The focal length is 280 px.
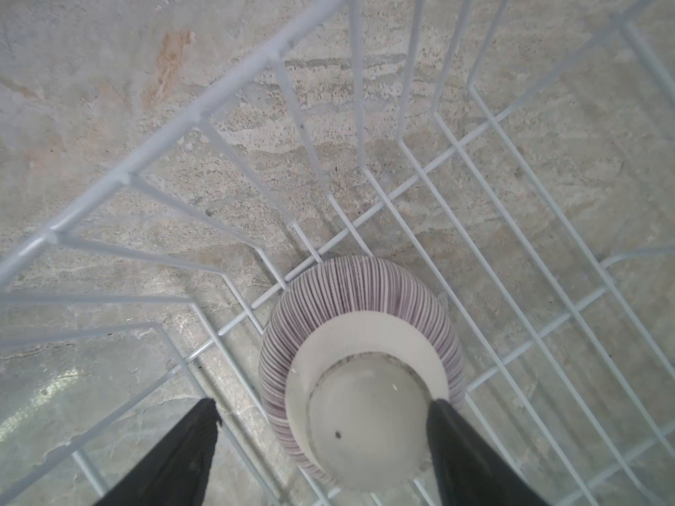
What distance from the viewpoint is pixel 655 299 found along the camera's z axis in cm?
19.4

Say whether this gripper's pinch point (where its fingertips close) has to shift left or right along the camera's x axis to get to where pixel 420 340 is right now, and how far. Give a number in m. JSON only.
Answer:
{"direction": "right", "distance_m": 0.039}

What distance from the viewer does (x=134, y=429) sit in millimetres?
189

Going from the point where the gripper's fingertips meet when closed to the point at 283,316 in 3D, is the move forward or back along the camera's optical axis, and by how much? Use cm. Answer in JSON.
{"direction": "forward", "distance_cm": 2.9}

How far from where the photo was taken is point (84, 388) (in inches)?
7.39

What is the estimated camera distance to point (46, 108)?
7.32 inches

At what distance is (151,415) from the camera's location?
7.43 inches

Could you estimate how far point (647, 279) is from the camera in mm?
194

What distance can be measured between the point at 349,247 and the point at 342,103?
0.295 feet

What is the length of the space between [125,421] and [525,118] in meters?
0.33

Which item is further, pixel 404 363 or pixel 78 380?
pixel 78 380

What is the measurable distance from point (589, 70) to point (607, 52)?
0.01m

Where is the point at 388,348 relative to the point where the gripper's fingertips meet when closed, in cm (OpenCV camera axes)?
(2.4, -1.8, 1.0)

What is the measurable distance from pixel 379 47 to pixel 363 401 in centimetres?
19.9

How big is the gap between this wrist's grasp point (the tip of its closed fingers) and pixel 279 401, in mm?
33

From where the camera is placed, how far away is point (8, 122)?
0.608 feet

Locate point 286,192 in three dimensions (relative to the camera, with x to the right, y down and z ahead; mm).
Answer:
(-35, -38, 189)

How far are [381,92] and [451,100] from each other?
46 mm

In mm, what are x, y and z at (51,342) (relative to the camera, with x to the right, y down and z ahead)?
(-200, 58, 187)

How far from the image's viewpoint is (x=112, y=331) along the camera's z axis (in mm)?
187

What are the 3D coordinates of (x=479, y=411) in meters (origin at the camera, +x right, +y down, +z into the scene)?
(0.093, 0.098, 0.192)

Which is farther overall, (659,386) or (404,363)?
(659,386)

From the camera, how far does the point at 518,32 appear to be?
0.19 meters

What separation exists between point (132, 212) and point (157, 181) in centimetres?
2.7

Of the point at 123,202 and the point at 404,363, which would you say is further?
the point at 123,202
